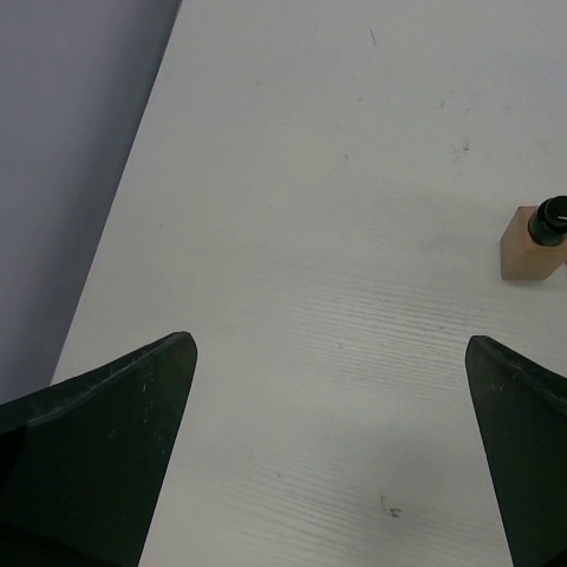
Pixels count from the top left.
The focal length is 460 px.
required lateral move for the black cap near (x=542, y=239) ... right
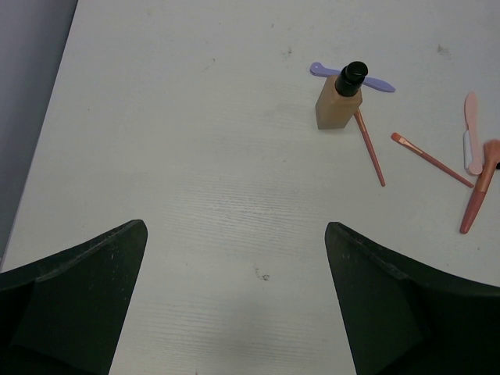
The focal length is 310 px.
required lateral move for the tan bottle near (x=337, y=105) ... right
